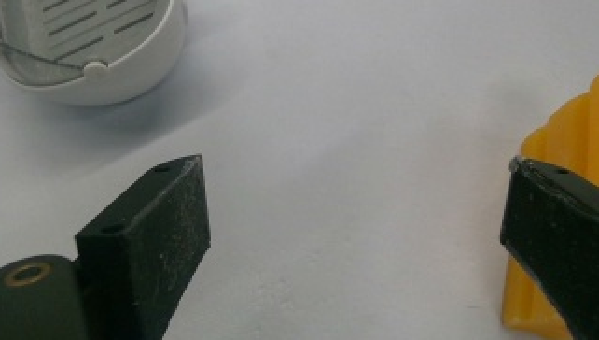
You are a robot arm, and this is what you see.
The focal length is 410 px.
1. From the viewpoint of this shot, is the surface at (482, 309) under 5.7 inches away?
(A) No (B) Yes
(A) No
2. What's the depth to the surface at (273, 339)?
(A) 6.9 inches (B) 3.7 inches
(A) 6.9 inches
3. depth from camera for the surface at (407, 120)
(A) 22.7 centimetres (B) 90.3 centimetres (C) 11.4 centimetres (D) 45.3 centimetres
(A) 22.7 centimetres
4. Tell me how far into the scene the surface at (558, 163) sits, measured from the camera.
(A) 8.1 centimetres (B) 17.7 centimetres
(B) 17.7 centimetres
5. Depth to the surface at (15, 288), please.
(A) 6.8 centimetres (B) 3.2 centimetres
(A) 6.8 centimetres
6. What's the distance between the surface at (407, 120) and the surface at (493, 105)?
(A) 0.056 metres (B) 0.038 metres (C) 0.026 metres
(A) 0.056 metres
